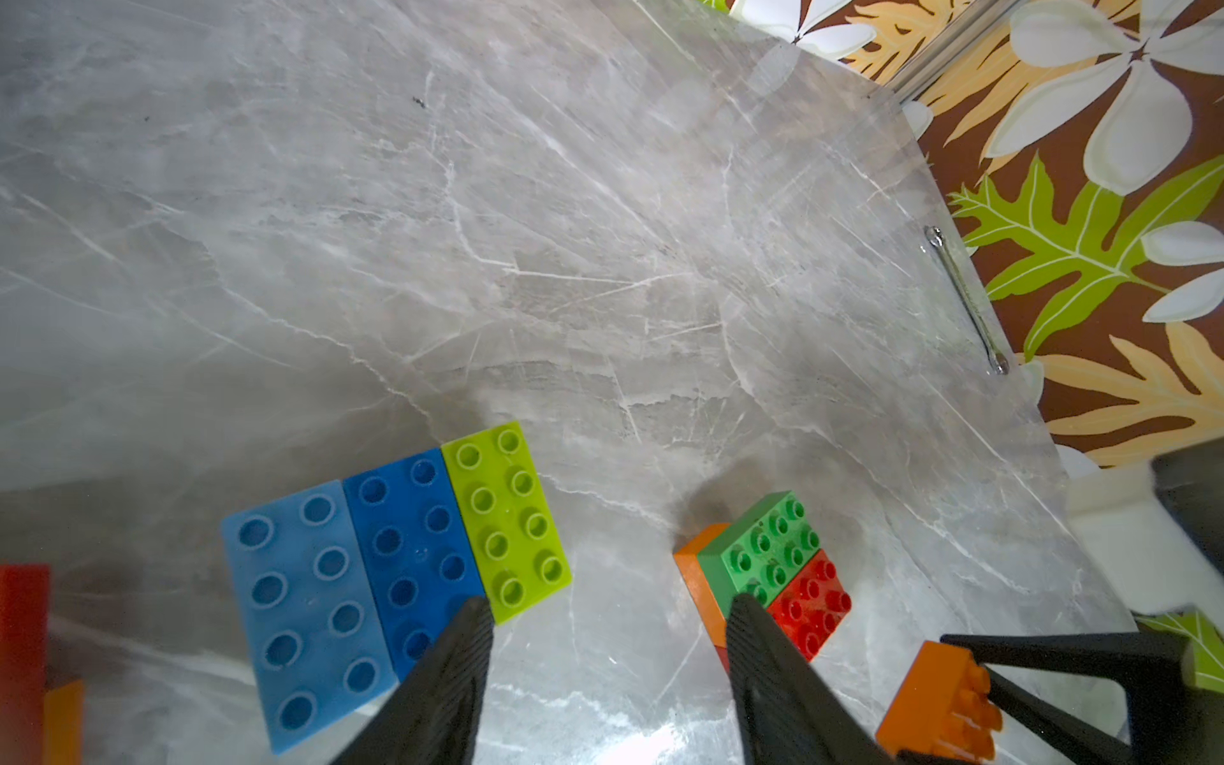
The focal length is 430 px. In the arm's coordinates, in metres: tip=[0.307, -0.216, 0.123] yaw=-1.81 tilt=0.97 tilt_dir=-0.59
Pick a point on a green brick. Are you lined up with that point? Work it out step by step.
Green brick: pixel (495, 479)
Spot straight below the gripper: (520, 605)
Gap right in the picture ~ -0.013 m
Gap up in the picture ~ 0.040 m
Picture right, in the arm's axes = (cos(yaw), sin(yaw)) = (cos(-1.81), sin(-1.81)) = (-0.237, -0.972)
Picture up, in the arm's axes = (-sin(yaw), cos(yaw)) = (0.972, -0.237)
Move = gap right * picture right + gap up * picture up = -0.013 * (-0.237, -0.972) + 0.040 * (0.972, -0.237) = (0.042, 0.003) m
Target = tip + move = (0.307, -0.216) + (0.042, 0.003) = (0.349, -0.213) m
Distance to move = sqrt(0.042**2 + 0.003**2) = 0.042 m
Lined up (within 0.02 m)? 0.042 >= 0.02, so no
